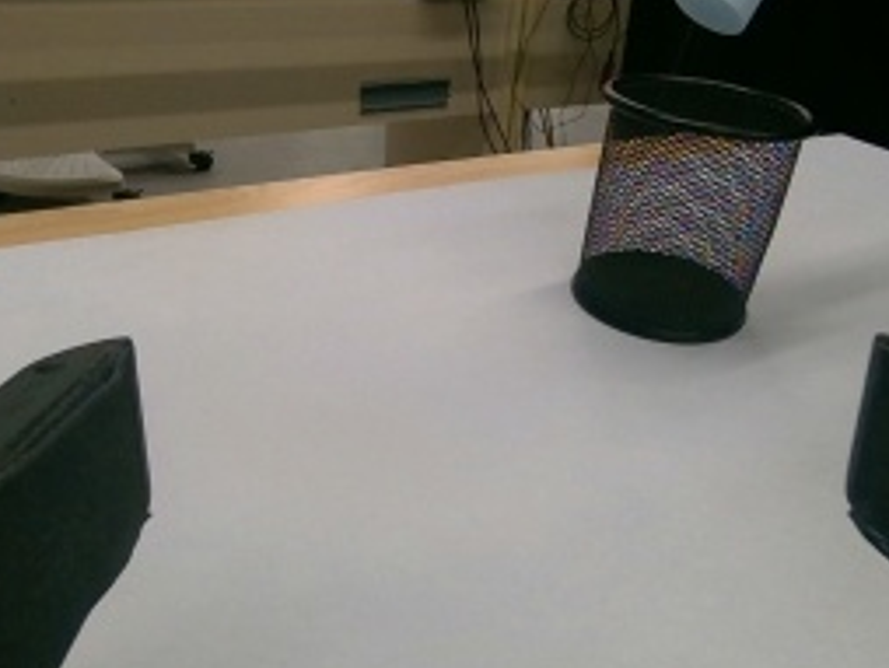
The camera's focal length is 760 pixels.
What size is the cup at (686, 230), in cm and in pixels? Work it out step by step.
Real size: about 12.2 cm
Opposite edges: (668, 339), (713, 81)
Apparent size = sqrt((713 - 668)^2 + (339 - 81)^2) = 262 px
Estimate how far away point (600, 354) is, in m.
0.327
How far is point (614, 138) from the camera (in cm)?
32.9
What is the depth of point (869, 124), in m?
1.066
